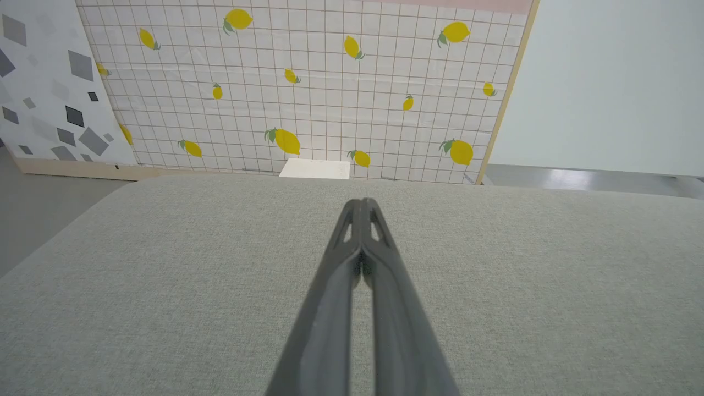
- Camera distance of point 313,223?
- Roughly 337 millimeters from the viewpoint.
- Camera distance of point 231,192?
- Roughly 401 millimeters from the viewpoint.
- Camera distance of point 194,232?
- Roughly 318 millimeters from the viewpoint.
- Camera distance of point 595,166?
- Roughly 1144 millimeters from the viewpoint.
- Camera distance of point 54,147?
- Roughly 991 millimeters from the viewpoint.
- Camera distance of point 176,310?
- Roughly 232 millimeters from the viewpoint.
